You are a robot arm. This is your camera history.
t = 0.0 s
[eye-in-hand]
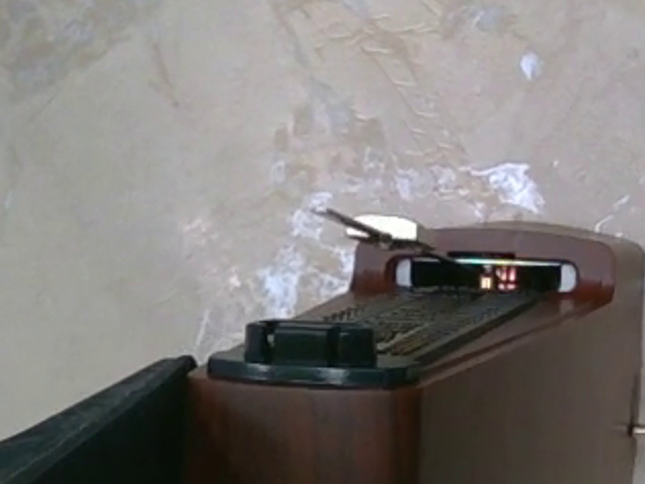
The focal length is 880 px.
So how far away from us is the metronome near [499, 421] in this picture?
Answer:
That's 16.3 centimeters.
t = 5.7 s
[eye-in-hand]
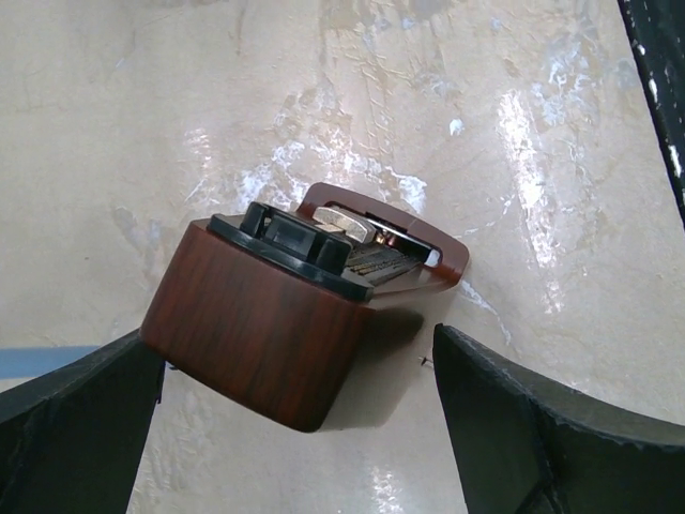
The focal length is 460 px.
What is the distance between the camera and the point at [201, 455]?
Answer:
Estimated at 27.3 centimeters.
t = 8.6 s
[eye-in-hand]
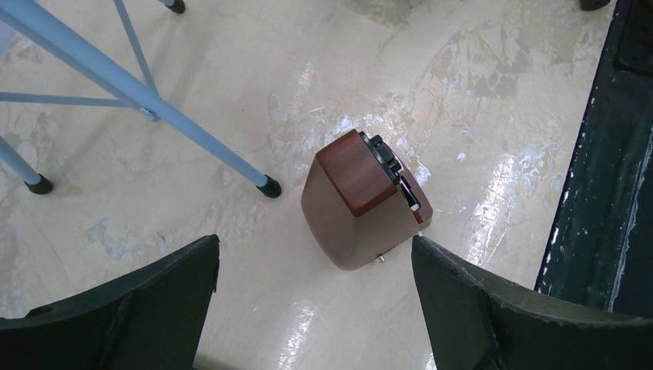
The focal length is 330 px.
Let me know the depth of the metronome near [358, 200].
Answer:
Roughly 15.5 centimeters.
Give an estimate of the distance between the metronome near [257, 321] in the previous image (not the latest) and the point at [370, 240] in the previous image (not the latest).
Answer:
Around 11.9 centimeters.
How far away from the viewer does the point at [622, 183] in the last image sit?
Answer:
Depth: 33.5 centimeters.
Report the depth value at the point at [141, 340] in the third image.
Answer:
Its depth is about 8.6 centimeters.
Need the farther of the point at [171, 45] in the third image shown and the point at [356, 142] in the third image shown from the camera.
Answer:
the point at [171, 45] in the third image shown
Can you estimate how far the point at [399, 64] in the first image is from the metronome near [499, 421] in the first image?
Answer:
Around 21.9 centimeters.
